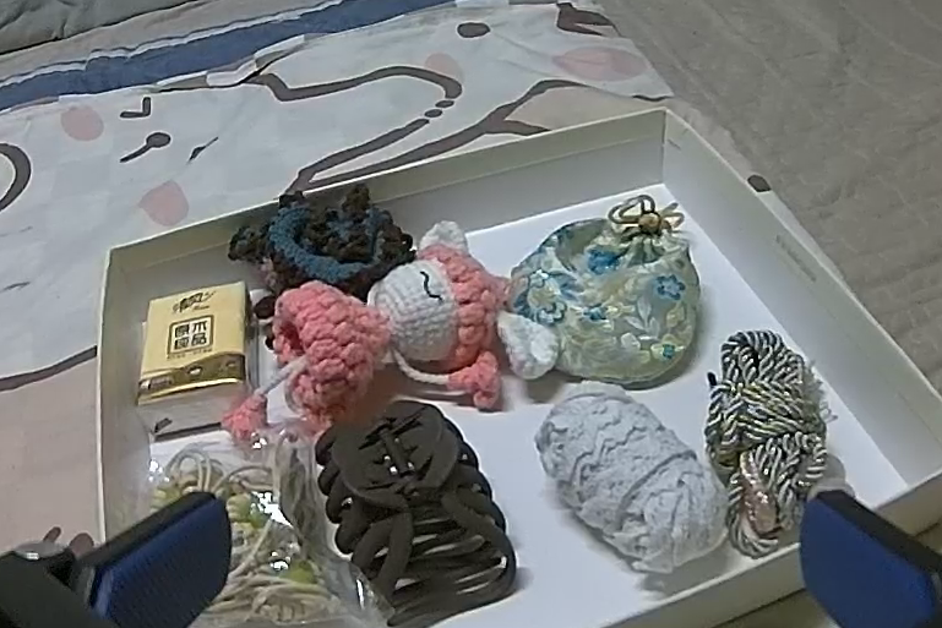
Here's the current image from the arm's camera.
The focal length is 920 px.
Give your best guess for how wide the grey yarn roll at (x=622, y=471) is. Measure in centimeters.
4.7 centimeters
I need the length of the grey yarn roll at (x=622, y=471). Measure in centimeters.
8.1 centimeters
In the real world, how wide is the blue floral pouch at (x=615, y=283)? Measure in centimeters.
7.2 centimeters
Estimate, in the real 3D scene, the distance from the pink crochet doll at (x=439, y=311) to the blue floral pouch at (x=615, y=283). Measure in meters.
0.084 meters
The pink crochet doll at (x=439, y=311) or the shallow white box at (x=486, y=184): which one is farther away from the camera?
The shallow white box
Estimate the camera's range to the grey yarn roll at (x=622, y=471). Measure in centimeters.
32.3 centimeters
